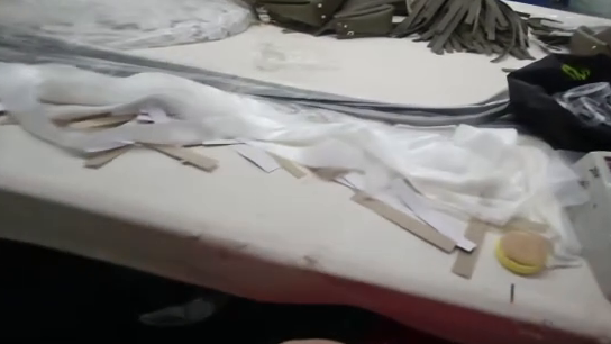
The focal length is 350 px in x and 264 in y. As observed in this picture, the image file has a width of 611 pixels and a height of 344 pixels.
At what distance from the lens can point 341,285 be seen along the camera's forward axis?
43.8cm

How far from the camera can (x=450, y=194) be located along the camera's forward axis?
1.480ft

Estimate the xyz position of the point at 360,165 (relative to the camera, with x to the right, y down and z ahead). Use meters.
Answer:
(0.074, -0.011, 0.497)

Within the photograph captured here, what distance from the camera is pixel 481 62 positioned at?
782 millimetres

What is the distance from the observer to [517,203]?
0.426 metres

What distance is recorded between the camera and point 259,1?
89.6 centimetres

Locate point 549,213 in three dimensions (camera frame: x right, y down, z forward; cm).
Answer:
(30.5, 8.0, 40.8)

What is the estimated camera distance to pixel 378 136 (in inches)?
20.57

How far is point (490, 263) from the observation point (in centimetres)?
39.4

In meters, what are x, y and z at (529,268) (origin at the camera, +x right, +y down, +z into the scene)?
(0.247, 0.147, 0.377)

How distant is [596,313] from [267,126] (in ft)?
1.706

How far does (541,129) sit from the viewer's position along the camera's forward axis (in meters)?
0.512

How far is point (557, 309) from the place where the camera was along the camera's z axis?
0.354 m

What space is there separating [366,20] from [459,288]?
0.792 m

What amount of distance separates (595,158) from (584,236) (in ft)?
0.437

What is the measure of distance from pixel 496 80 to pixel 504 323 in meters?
0.623
